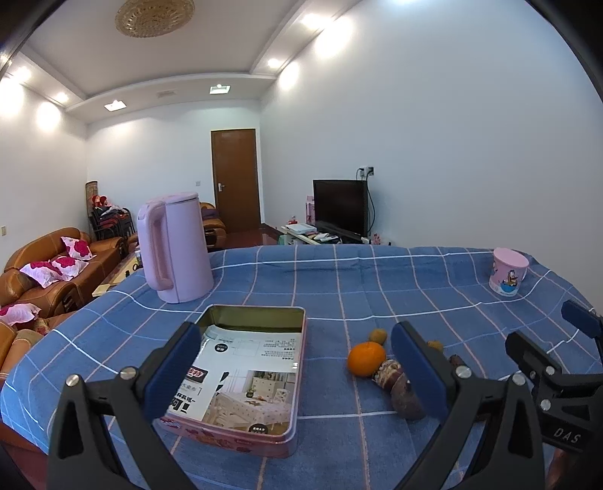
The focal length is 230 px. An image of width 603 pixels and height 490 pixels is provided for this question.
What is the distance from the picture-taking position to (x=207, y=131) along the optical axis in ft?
11.86

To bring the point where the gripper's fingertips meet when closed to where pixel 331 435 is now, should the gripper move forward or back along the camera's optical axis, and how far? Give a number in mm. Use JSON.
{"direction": "forward", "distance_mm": 38}

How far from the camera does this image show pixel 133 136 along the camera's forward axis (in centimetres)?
299.6

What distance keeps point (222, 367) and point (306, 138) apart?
2.72m

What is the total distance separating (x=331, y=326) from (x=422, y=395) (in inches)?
11.02

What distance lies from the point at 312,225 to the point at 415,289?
2.08 metres

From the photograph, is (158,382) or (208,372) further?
(208,372)

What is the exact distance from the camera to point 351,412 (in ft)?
0.63

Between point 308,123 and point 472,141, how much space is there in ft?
6.44

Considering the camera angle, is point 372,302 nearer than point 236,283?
Yes

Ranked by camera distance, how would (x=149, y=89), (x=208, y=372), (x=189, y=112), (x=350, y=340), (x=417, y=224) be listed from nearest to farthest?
(x=208, y=372) < (x=350, y=340) < (x=417, y=224) < (x=149, y=89) < (x=189, y=112)

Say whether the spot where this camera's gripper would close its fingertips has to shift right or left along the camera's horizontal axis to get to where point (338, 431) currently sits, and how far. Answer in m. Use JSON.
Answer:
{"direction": "right", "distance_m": 0.042}

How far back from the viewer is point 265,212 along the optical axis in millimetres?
4423

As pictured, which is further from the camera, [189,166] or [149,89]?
[189,166]

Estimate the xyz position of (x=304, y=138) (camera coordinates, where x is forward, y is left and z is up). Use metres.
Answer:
(2.533, -0.114, 1.447)

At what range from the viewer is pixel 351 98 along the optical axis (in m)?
1.63

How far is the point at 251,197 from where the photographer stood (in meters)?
4.35

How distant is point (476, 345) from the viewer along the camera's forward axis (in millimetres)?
242

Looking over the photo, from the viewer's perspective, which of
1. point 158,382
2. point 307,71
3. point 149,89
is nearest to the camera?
point 158,382

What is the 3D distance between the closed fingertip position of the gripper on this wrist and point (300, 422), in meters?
0.14

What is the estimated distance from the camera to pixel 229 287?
48.7 centimetres

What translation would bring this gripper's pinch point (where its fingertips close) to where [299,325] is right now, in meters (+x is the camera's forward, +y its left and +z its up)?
(0.195, -0.007, -0.064)

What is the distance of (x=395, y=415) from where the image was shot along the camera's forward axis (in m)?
0.18

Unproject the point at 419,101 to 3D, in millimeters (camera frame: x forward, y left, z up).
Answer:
(1066, -801, 1004)

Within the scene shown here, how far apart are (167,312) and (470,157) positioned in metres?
1.46

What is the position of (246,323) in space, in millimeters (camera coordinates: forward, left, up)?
(337, 74, -101)

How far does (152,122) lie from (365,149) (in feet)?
12.60
